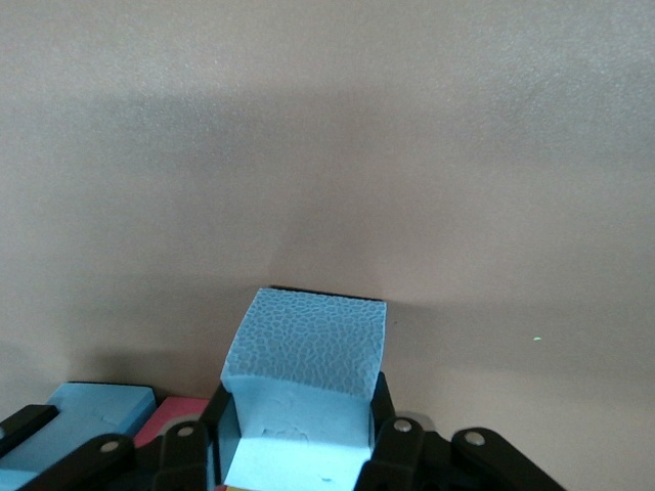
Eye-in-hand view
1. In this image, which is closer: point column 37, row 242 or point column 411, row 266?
Going with point column 411, row 266.
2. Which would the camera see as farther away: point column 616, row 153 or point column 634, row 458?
The farther one is point column 634, row 458.
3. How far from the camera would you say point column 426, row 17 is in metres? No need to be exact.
Looks like 0.14 m.
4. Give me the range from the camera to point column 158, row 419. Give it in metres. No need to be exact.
Roughly 0.21 m.
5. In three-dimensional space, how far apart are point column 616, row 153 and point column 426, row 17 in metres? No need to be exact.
approx 0.09 m
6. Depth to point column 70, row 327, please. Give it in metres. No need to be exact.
The depth is 0.22 m.
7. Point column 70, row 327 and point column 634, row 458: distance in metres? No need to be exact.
Straight line: 0.30 m.
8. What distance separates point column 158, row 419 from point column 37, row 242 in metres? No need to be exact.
About 0.11 m.
